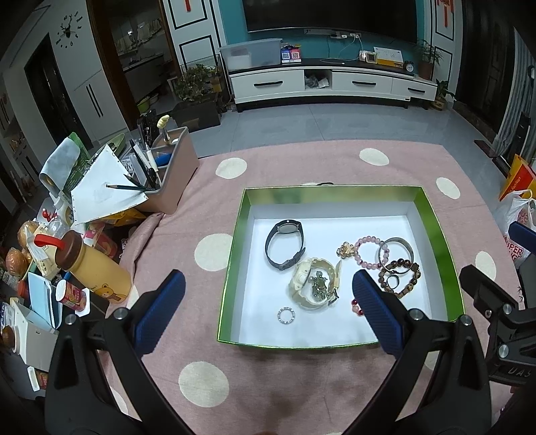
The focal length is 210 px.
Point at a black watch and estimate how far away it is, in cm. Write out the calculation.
Position in the image: (285, 227)
Edge pixels: (281, 221), (287, 268)
Size in pixels = √((287 - 281)² + (268 - 221)²) = 47 px
Real size ≈ 6.9 cm
Distance = focal length × real size / size in pixels = 210 × 6.9 / 47 = 30.8 cm
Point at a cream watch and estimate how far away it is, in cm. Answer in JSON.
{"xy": [321, 295], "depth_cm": 24.3}
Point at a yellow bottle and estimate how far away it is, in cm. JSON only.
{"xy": [97, 272], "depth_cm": 22.2}
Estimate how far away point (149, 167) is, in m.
0.350
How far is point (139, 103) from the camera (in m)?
2.215
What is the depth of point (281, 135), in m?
1.355
